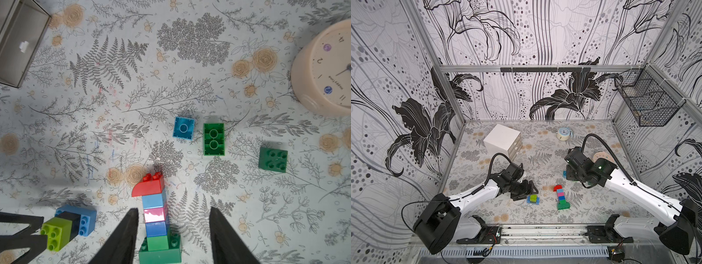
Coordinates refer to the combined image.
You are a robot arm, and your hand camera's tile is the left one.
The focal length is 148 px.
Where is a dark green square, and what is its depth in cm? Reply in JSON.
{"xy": [273, 158], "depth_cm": 22.4}
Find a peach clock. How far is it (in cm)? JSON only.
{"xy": [343, 66], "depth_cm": 21.1}
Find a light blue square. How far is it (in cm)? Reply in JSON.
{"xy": [183, 128], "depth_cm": 23.8}
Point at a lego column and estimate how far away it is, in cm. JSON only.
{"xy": [156, 219], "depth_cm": 22.4}
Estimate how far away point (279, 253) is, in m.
0.234
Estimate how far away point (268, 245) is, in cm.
23.6
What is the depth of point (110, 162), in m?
0.268
